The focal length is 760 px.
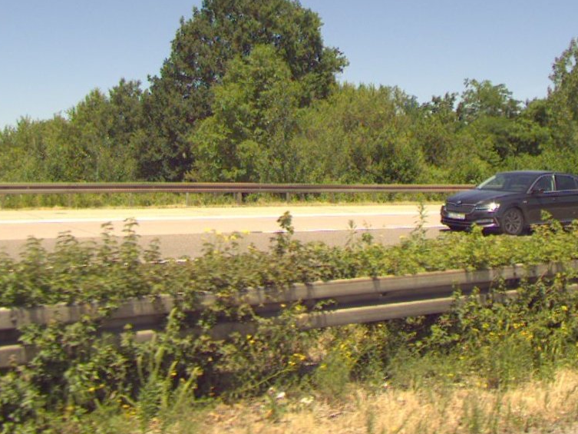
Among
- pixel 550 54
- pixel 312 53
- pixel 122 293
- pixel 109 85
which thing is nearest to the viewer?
pixel 122 293

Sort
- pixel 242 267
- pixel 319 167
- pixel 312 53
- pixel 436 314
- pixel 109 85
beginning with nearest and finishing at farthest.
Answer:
pixel 242 267 → pixel 436 314 → pixel 319 167 → pixel 312 53 → pixel 109 85

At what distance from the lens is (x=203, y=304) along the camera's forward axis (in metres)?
4.35

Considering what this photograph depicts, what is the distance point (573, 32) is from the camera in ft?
154

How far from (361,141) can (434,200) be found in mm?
14925

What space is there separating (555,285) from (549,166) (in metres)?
37.2

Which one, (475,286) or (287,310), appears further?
(475,286)

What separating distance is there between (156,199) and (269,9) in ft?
121

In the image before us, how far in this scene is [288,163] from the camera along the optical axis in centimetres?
3287

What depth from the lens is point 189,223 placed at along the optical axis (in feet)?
55.2

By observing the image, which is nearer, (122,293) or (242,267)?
(122,293)

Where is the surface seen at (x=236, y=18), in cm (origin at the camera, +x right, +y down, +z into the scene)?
(-425, -1533, 5987)

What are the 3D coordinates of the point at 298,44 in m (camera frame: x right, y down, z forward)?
(0.68, -12.91, 58.48)

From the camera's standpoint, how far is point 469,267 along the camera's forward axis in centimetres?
569

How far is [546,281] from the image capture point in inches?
241

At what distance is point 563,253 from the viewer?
6.16m

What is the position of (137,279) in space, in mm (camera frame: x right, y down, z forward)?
(-845, 328, 4157)

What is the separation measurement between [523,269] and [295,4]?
59393 mm

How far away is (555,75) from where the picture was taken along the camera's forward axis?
46980mm

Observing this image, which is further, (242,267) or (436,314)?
(436,314)

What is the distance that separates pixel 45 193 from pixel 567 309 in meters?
20.3

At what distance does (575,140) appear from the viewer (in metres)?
44.4

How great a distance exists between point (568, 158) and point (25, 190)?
30.3 m
